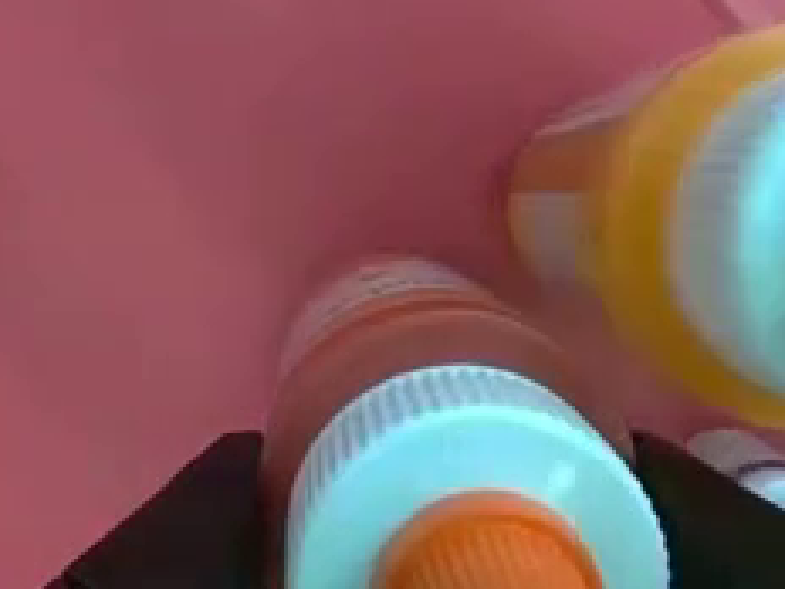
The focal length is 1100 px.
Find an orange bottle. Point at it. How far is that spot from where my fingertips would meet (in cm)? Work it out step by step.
Where the fingertips would meet: at (463, 502), depth ≈ 10.9 cm
Orange bottle: at (475, 550), depth ≈ 7.6 cm
Ahead = object depth - fingertip depth = 7.6 - 10.9 = -3.3 cm
Right of the fingertips ≈ -0.2 cm
Down from the fingertips ≈ -0.2 cm
Distance = √(ahead² + right² + down²) = √((-3.3)² + (-0.2)² + (-0.2)²) = 3.3 cm
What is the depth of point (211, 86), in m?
0.168
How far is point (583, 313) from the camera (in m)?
0.170
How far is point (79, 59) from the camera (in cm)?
16.7
